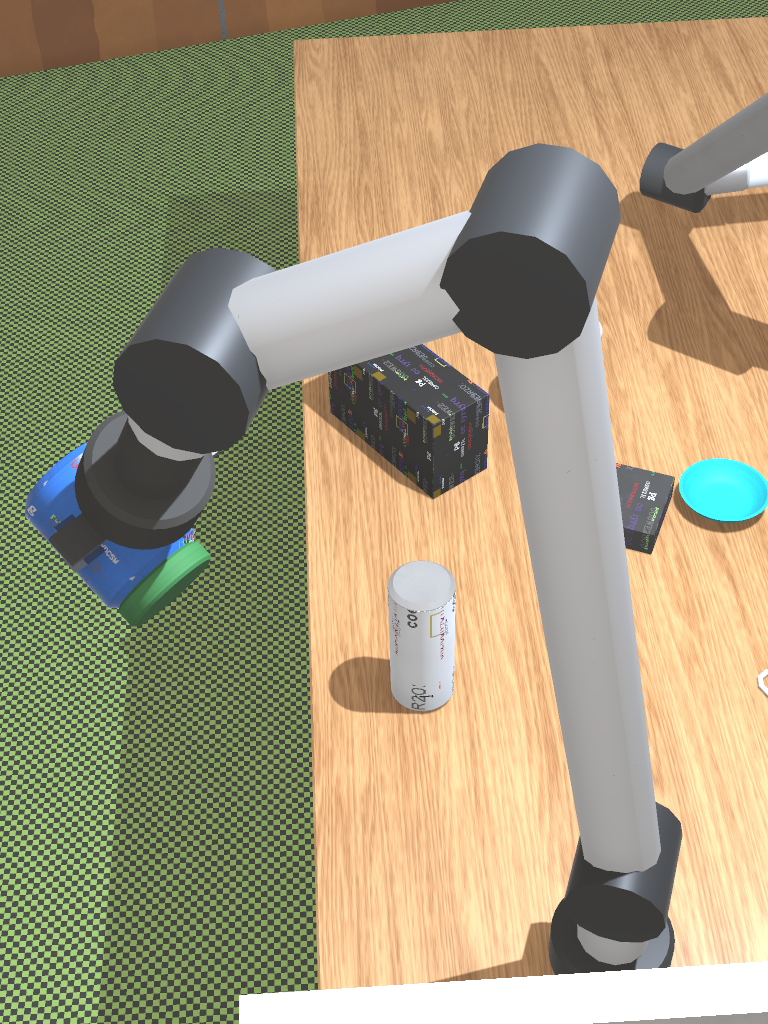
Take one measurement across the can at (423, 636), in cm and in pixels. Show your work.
Actual size ≈ 5.2 cm
Endpoints: (389, 636), (454, 636)
Size in pixels = 454 − 389 = 65 px
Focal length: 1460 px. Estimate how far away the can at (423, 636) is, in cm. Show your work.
Depth = focal length × actual size / size in pixels = 1460 × 5.2 / 65 = 116.8 cm
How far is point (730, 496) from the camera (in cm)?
138.0
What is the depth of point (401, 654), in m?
1.17
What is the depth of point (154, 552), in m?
0.85
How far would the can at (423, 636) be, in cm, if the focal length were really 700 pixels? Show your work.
Depth = focal length × actual size / size in pixels = 700 × 5.2 / 65 = 56.0 cm
